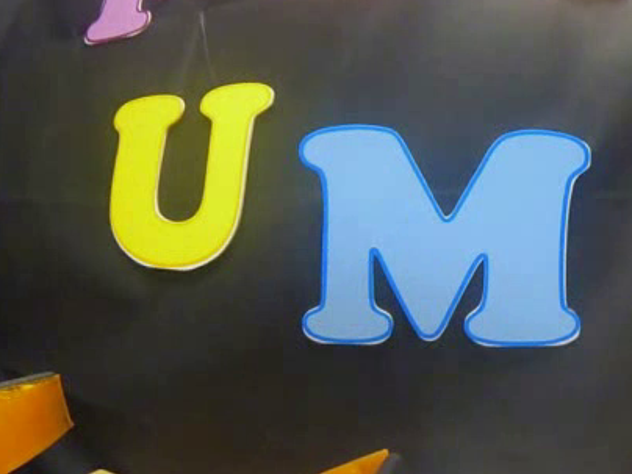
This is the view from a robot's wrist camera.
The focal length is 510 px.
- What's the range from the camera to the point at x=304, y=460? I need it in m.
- around 0.580 m
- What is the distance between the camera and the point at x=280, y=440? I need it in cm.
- around 59.1 cm
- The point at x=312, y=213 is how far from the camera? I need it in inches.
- around 23.5 in
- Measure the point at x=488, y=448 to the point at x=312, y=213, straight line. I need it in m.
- around 0.370 m
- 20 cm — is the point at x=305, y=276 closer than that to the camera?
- no
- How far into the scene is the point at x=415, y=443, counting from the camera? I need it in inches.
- around 20.8 in
